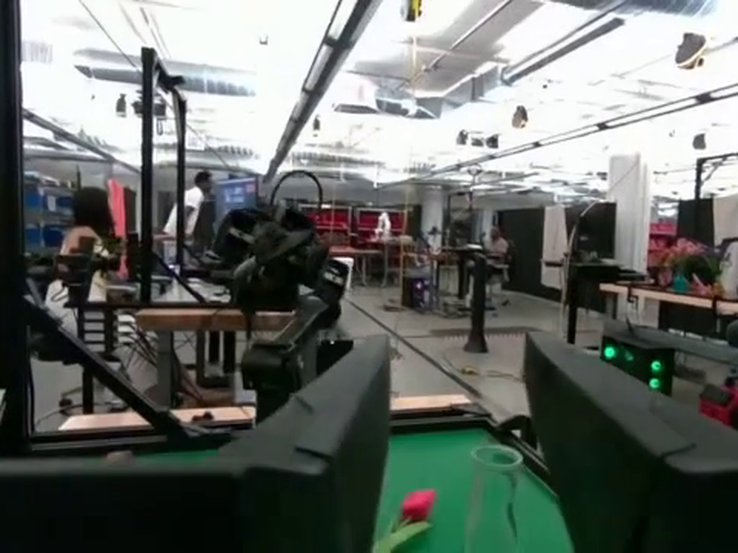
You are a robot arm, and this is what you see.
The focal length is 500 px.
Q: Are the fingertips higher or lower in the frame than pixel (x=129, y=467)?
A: higher
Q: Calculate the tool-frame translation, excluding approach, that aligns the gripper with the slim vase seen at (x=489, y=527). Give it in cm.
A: right 6.8; down 30.9
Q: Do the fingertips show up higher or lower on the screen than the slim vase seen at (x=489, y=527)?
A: higher
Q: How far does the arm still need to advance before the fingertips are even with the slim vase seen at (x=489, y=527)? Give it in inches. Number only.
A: 9.3
